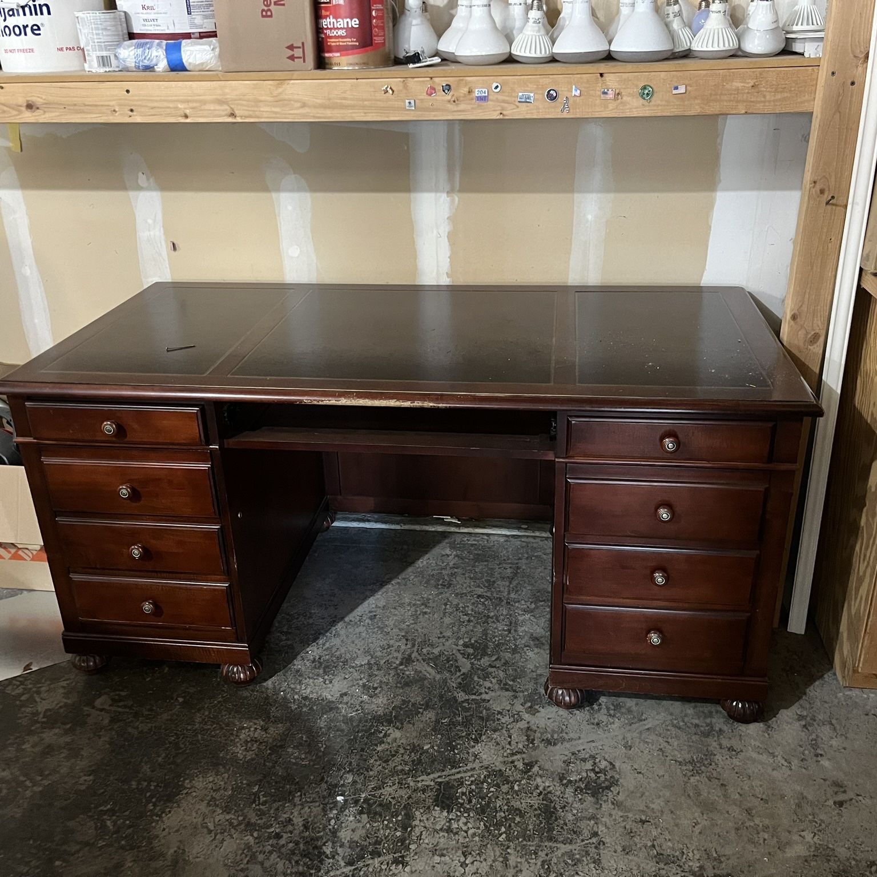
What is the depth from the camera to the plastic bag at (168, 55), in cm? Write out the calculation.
Edges: (116, 56), (219, 54)
Real size across the line of sight ≈ 22.3 cm
Size in the image = √((219 - 116)² + (56 - 54)²) = 103 px
Focal length ≈ 840 px
Distance = focal length × real size / size in the image = 840 × 22.3 / 103 = 181.9 cm
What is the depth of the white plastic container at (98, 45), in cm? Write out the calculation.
Edges: (101, 10), (101, 72)
Real size across the line of sight ≈ 13.6 cm
Size in the image = 72 - 10 = 62 px
Distance = focal length × real size / size in the image = 840 × 13.6 / 62 = 184.3 cm
